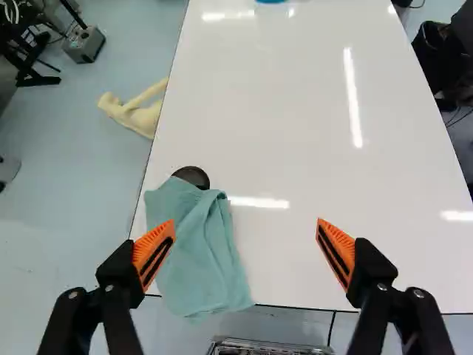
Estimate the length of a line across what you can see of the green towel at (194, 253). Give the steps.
Actual size ~ 23.4 cm
Edges: (174, 171), (209, 313)
Size in the image = sqrt((209 - 174)**2 + (313 - 171)**2) = 146 px
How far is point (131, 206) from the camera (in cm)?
116.4
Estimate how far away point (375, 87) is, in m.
0.369
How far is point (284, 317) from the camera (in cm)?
87.7
